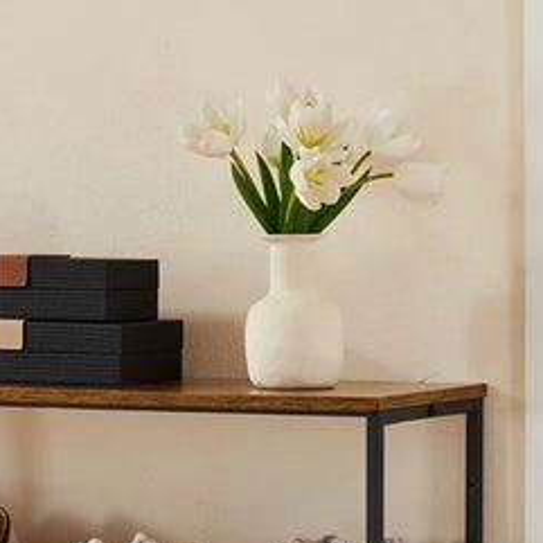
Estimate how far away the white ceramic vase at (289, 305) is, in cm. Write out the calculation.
Edge pixels: (294, 234), (293, 391)
Actual size ~ 20.4 cm
Size in pixels = sqrt((294 - 293)**2 + (391 - 234)**2) = 157 px
Focal length ~ 3860 px
Distance from the camera = focal length * actual size / size in pixels = 3860 * 20.4 / 157 = 501.6 cm
